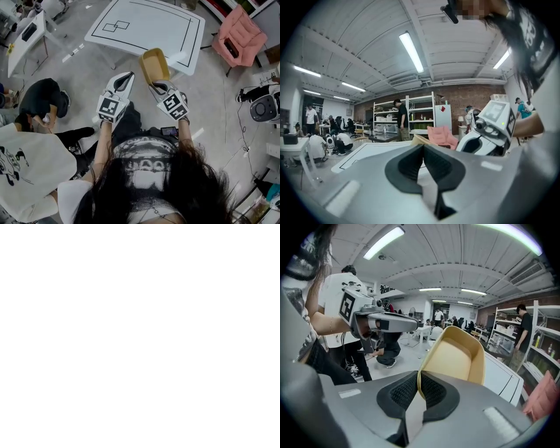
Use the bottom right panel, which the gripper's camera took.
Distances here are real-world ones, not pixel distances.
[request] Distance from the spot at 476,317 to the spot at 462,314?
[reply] It comes to 163cm.
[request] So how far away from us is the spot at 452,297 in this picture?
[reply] Close to 510cm.
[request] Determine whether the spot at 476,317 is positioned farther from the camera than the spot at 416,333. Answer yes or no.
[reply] yes
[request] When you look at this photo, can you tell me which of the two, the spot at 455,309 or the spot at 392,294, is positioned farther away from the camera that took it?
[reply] The spot at 455,309, by depth.
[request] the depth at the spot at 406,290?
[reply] Maybe 448cm.
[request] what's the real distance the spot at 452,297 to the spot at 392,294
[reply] 559cm or so.
